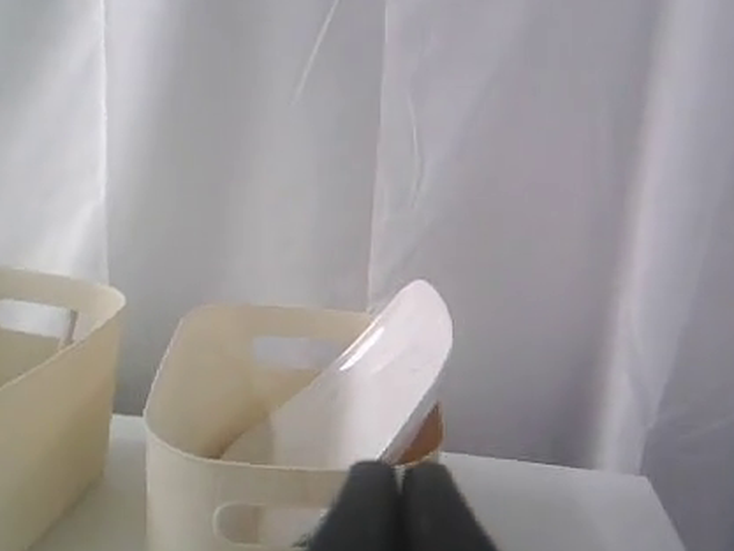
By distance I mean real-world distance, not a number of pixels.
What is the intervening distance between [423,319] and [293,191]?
254mm

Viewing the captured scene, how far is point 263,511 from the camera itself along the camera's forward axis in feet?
1.62

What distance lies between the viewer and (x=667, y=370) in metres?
0.82

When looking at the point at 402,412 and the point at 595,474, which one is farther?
the point at 595,474

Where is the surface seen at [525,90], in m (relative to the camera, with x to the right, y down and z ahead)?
(0.141, -0.164, 0.771)

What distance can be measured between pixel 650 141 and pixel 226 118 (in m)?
0.38

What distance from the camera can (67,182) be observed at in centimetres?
78.8

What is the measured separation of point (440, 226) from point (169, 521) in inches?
16.53

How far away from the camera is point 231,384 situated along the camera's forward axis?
0.70 meters

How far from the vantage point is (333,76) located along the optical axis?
2.524 feet

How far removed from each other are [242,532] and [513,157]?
0.44m

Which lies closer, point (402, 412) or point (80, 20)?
point (402, 412)

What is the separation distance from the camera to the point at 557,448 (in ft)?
2.93

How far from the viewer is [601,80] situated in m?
0.77

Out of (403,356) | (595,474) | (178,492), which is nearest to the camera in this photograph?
(178,492)

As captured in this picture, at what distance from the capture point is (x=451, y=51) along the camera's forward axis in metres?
0.76

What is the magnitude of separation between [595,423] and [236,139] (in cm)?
45.3

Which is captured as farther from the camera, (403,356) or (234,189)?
(234,189)

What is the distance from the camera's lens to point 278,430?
26.81 inches

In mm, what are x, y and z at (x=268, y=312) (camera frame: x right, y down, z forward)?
(-80, 30, 704)

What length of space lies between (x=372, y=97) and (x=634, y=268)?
0.965 ft

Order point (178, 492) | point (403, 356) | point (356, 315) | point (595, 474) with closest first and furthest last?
point (178, 492), point (403, 356), point (356, 315), point (595, 474)

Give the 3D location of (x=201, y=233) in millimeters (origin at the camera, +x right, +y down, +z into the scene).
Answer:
(-152, -39, 801)
